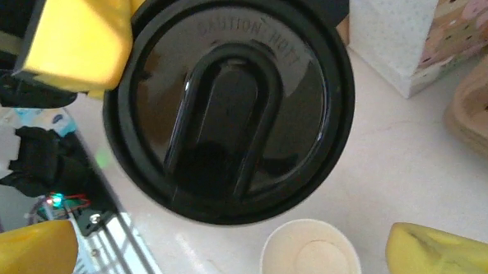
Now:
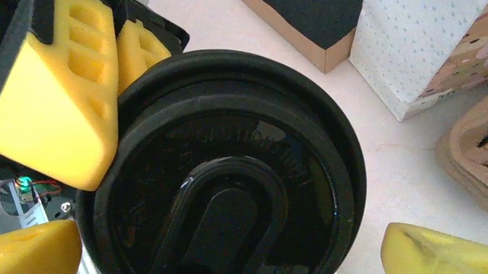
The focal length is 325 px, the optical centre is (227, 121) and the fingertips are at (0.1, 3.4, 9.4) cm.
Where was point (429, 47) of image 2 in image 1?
[414, 14]
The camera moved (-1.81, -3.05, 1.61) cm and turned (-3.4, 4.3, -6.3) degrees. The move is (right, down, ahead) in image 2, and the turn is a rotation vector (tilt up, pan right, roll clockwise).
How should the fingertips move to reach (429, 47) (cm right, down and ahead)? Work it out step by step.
Same point in image 1: (414, 14)
Lens distortion: small
Corrected for the turn = (414, 14) rotated by (3.4, -4.3, 6.3) degrees = (397, 17)
Shift in x = 397 - 429 = -32 px
Pixels from centre = 397 - 227 = 170 px
Depth = (focal length · move right - pixels from centre · move ahead) / shift = (325 · (-1.81) - 170 · 1.61) / (-32) = (-588.25 - 273.7) / (-32) = -861.95 / (-32) = 26.9 cm
Right of the camera ≈ 17.0 cm
Down from the camera ≈ -6.3 cm
Offset = (right, down, depth) - fingertips = (17.0, -6.3, 26.9) - (0.1, 3.4, 9.4) = (16.9, -9.7, 17.5) cm
Would closing now pinch that exact spot? no
